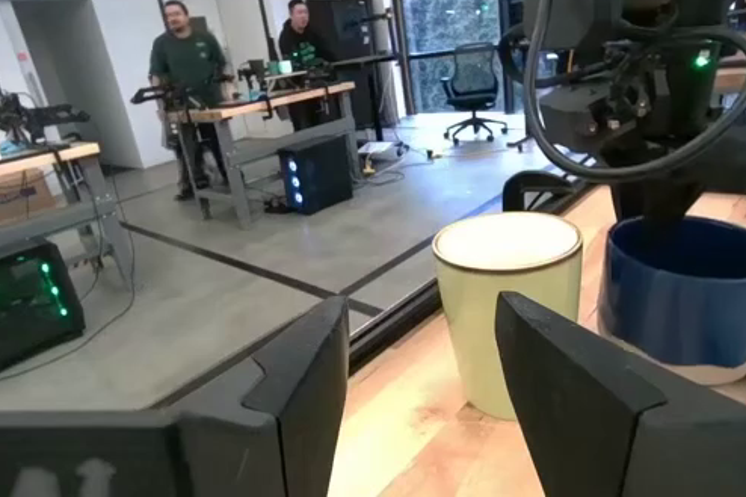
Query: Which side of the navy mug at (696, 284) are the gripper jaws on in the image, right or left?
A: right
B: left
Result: B
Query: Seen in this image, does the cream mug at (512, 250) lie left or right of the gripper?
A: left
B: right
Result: B
